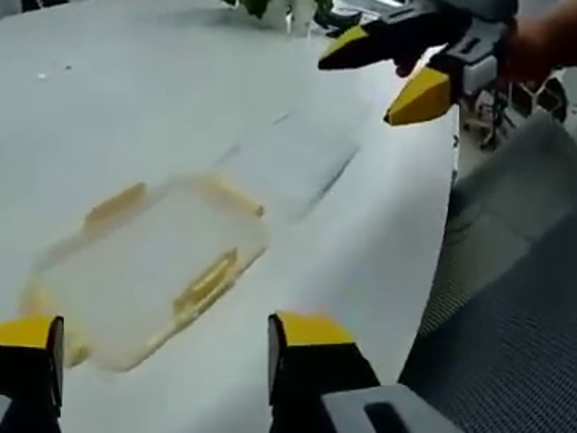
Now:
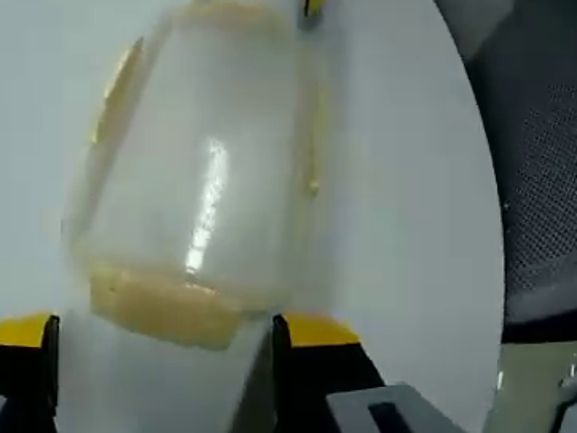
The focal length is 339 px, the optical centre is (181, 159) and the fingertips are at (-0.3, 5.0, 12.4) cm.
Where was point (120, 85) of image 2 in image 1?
[117, 204]
